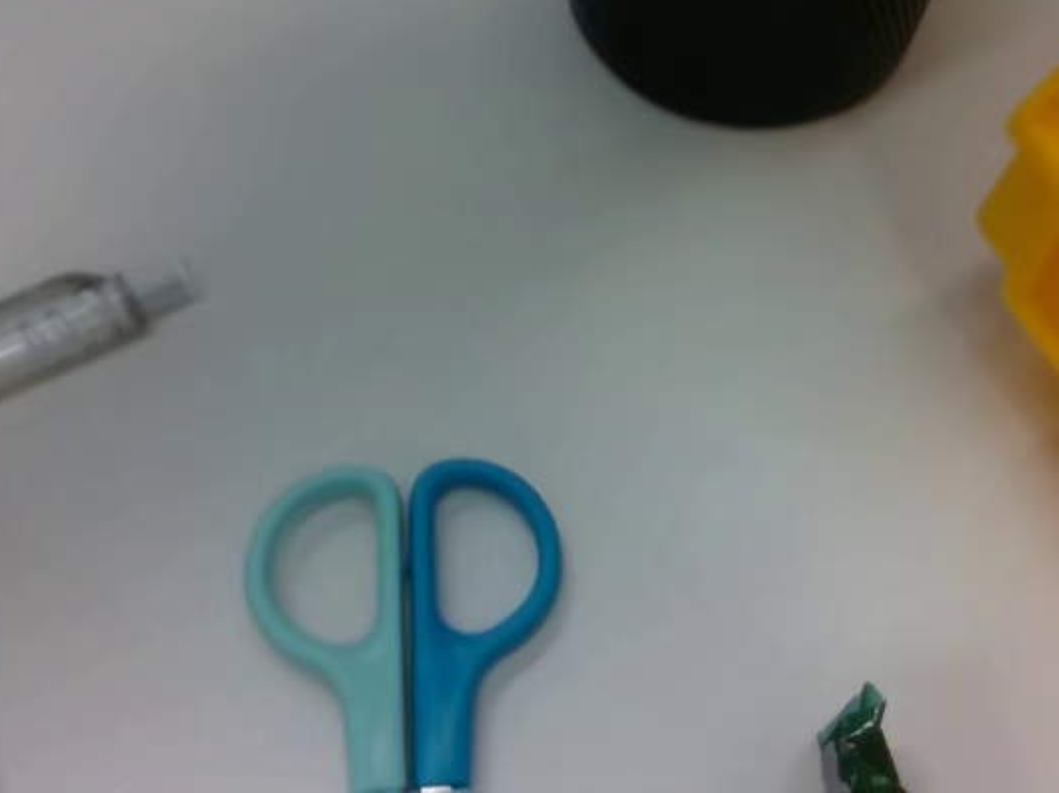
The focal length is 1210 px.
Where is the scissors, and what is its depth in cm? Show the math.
Pixel: (451, 661)
Edge pixels: (262, 630), (540, 622)
Size in the image = sqrt((540 - 262)^2 + (630 - 622)^2) = 278 px
True size ≈ 4.6 cm
Depth = focal length * true size / size in the image = 1210 * 4.6 / 278 = 20.0 cm
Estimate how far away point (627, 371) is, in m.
0.23
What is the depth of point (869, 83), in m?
0.26
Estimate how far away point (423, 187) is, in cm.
24.8
